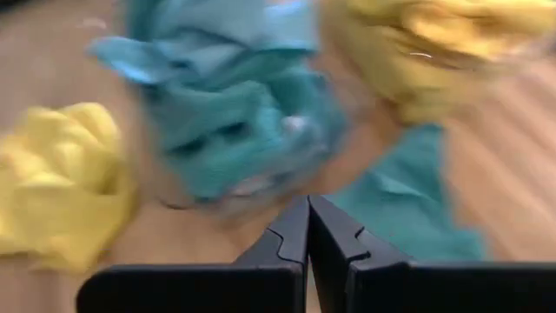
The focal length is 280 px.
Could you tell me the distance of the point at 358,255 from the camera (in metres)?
0.061

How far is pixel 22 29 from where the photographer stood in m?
0.448

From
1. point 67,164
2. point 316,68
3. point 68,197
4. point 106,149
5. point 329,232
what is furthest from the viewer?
point 316,68

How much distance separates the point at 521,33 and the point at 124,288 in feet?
1.083

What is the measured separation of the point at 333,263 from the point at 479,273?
4.0 centimetres

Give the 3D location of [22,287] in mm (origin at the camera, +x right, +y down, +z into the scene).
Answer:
(-250, 125, 270)

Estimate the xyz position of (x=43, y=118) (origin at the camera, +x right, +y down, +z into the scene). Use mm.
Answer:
(-281, -46, 328)

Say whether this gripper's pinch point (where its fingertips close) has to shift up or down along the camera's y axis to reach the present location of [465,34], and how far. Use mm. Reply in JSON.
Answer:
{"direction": "up", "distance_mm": 122}

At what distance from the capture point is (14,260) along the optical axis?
0.282 metres

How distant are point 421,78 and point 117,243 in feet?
1.101

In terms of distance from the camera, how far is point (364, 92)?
343mm

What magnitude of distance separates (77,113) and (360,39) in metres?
0.347

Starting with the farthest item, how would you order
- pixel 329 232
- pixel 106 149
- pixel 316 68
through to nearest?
pixel 316 68 > pixel 106 149 > pixel 329 232

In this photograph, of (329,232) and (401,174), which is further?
(401,174)

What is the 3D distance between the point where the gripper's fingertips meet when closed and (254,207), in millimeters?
187

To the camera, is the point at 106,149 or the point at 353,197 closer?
the point at 353,197

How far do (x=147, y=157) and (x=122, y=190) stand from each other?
4.8 cm

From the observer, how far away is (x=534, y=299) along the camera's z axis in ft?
0.115

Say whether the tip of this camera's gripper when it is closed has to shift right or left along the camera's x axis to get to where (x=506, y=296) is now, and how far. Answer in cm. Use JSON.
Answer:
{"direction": "right", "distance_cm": 1.8}

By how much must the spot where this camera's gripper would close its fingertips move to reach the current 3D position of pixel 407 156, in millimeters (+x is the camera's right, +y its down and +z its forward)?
(113, -20, 166)

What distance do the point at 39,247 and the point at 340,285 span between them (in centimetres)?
31.1

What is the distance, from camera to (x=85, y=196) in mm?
270

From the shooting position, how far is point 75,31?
437 millimetres

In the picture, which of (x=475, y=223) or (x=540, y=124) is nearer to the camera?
(x=475, y=223)

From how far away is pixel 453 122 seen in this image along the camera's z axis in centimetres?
31.7

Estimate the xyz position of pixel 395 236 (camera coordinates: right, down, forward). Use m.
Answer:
(0.102, 0.070, 0.251)

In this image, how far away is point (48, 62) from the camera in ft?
1.348
